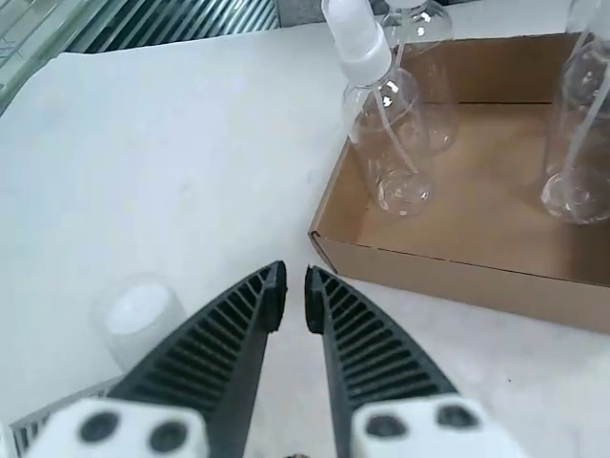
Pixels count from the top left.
Compute the depth of the point at 458,246 in camera coordinates.
Answer:
Approximately 28.2 centimetres.
What depth does the camera see the point at 488,200 at?
Answer:
29.6 centimetres from the camera.
the camera and the point at 149,108 less than 120 centimetres apart? (Y/N)
Answer:
Y
Which of these is closer to the viewer: the point at 262,88 or the point at 370,197?
Answer:
The point at 370,197 sits closer.
